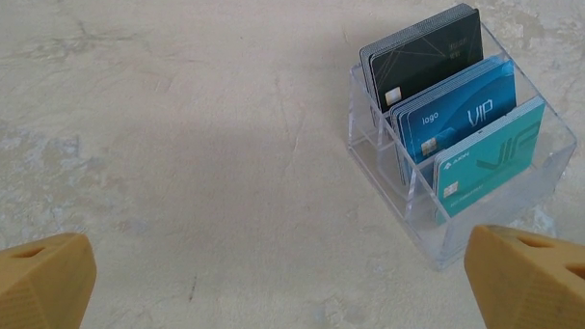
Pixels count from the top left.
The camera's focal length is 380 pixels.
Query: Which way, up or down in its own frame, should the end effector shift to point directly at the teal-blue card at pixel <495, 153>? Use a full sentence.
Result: To aim directly at the teal-blue card at pixel <495, 153>, the end effector must shift, in its own frame, down.
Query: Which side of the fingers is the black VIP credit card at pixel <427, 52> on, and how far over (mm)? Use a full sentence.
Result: Measured left/right from the fingertips, the black VIP credit card at pixel <427, 52> sits 92 mm to the right.
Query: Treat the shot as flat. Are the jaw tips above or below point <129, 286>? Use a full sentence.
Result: The jaw tips appear above point <129, 286> in the shot.
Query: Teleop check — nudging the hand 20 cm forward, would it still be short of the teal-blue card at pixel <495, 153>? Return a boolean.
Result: False
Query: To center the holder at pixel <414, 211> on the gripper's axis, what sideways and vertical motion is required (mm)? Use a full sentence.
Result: The sideways and vertical offset from the gripper's axis to the holder at pixel <414, 211> is 84 mm to the right and 82 mm down.
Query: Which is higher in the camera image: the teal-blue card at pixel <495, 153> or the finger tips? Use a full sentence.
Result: The teal-blue card at pixel <495, 153> is higher in the camera image.
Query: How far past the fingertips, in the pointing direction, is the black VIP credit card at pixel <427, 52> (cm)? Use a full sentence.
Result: Projected onto the approach axis, the distance from the fingertips to the black VIP credit card at pixel <427, 52> comes to 15.1 cm.
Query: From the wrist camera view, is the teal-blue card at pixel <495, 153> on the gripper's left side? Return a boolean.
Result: False
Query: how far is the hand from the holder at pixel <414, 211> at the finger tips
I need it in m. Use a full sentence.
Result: Right now, the holder at pixel <414, 211> is 0.158 m from the gripper tips.
